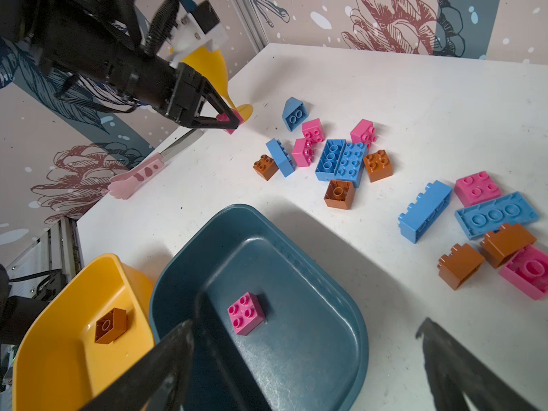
> To swap the brown brick at column 502, row 243 and the pink brick at column 246, row 314, which way should someone at the camera slide the brown brick at column 502, row 243, right or left?
Left
> To push the brown brick at column 502, row 243 toward the pink brick at column 246, row 314, which side of the brown brick at column 502, row 243 does my hand go on, left or right, from the camera's view?
Right
> If you index the photo as a matrix with rows counted from the top, does the blue brick at column 424, row 210 sit in a later row than the pink brick at column 246, row 314?
No
